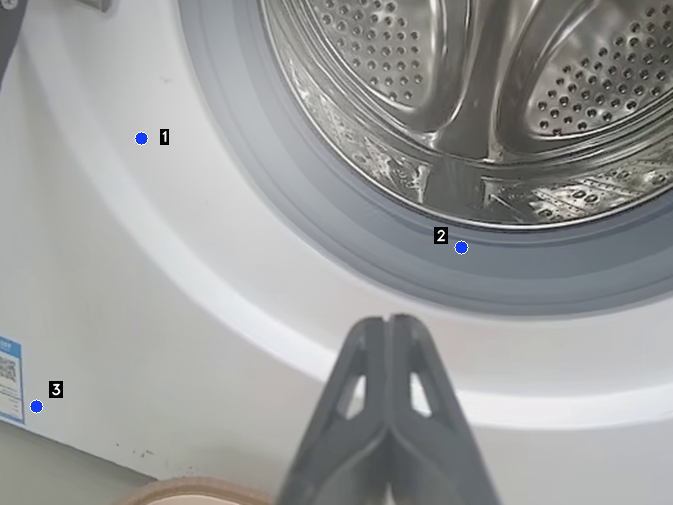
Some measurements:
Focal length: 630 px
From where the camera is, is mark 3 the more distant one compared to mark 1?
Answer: Yes
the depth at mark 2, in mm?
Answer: 406 millimeters
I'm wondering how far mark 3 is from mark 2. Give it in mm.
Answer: 369 millimeters
